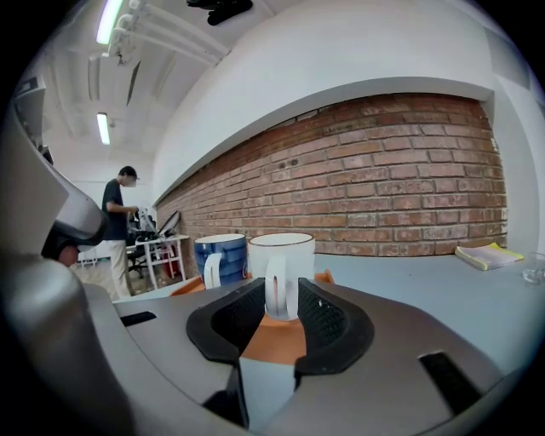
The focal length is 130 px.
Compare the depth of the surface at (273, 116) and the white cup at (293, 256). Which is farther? The surface at (273, 116) is deeper.
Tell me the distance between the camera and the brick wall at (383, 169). Looks like 39.1 cm.
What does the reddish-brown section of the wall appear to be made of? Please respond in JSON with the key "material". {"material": "brick"}
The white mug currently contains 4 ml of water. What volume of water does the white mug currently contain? 4 ml
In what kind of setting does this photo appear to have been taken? An indoor workspace or laboratory
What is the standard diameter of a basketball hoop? 18 inches (about 46 cm)
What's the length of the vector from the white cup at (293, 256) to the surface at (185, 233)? Around 177.5 cm.
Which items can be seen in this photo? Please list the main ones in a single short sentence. The photo shows two mugs, a gripper, a yellow item on the tabletop, a wall, ceiling lights and a standing person.
